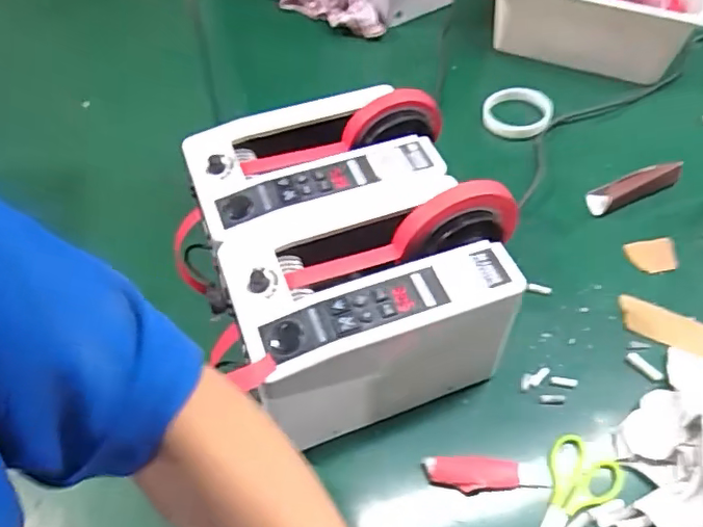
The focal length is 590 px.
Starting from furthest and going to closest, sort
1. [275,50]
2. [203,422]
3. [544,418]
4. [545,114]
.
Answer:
[275,50] → [545,114] → [544,418] → [203,422]

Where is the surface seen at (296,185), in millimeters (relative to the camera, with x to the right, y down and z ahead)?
(-46, -66, 504)

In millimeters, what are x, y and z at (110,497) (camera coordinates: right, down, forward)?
(-506, 492, 1289)

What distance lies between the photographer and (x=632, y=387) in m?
0.54

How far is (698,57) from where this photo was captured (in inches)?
33.29

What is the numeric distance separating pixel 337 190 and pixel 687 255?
1.329 feet

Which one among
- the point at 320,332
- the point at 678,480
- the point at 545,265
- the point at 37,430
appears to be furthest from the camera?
the point at 545,265

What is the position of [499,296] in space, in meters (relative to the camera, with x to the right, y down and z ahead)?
(0.111, 0.025, 0.440)

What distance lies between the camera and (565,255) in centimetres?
63.7

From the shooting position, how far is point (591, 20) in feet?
2.50

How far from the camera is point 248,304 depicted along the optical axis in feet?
1.47

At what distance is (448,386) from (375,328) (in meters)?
0.14

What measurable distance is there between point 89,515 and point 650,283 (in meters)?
1.19

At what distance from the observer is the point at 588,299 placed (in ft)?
1.97

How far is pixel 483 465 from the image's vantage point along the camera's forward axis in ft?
1.65

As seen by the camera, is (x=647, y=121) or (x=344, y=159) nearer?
(x=344, y=159)

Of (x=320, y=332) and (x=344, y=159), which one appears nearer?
(x=320, y=332)

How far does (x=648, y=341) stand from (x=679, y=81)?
43.8 cm

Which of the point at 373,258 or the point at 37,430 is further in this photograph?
the point at 373,258

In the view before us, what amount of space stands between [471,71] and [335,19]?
0.22 meters

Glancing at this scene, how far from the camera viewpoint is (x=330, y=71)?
1008 mm

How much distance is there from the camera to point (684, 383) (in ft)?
1.71

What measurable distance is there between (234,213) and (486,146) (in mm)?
396
